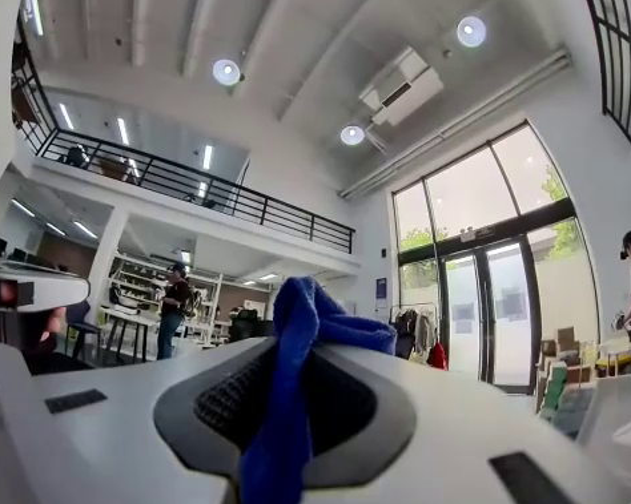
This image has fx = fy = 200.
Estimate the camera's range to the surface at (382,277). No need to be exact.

4.5 metres

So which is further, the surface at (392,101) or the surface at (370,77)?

the surface at (370,77)

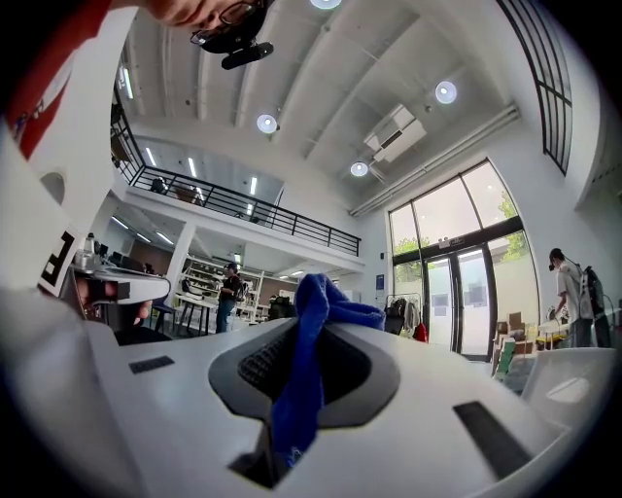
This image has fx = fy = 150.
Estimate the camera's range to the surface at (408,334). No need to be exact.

2.7 metres

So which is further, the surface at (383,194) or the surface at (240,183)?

the surface at (240,183)

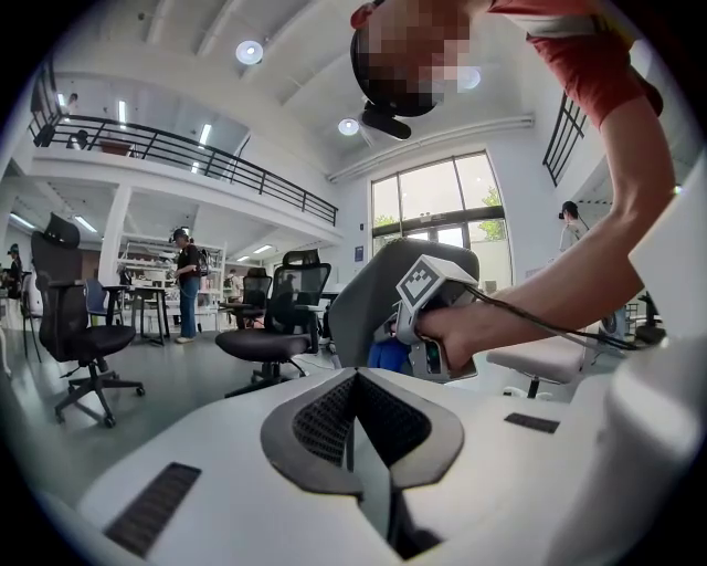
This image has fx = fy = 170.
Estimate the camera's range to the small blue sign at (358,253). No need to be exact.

4.8 metres

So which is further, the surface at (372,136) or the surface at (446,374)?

the surface at (372,136)

